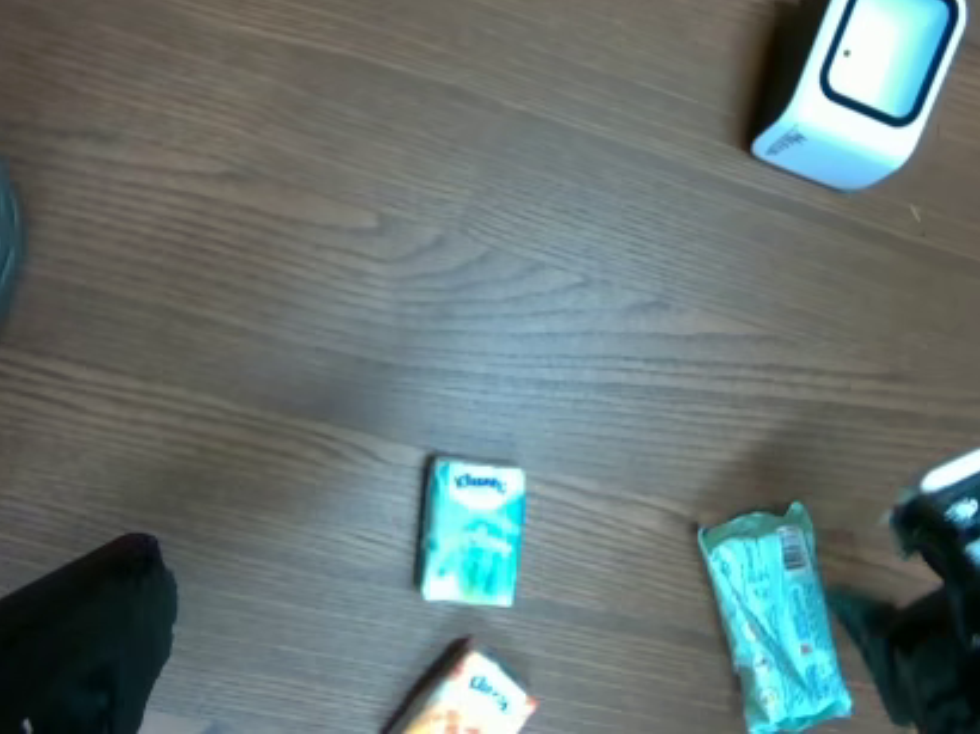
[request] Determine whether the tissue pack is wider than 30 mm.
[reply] Yes
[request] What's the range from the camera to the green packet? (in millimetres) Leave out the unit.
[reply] 454
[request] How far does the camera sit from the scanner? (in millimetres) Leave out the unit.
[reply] 462
